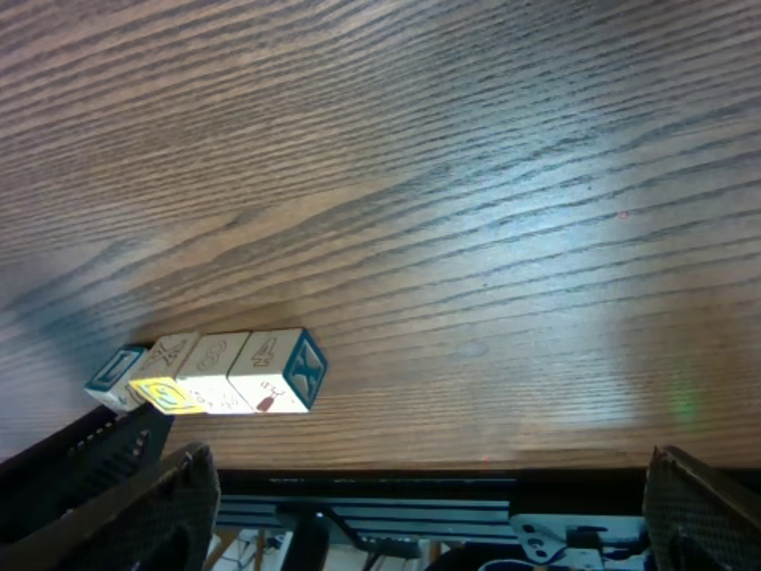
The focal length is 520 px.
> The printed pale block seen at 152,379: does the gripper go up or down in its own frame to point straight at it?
down
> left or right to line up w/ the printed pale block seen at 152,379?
left
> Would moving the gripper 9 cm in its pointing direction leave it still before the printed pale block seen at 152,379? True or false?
true
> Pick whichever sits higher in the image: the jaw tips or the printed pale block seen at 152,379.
the printed pale block seen at 152,379
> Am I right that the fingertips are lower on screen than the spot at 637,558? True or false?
false
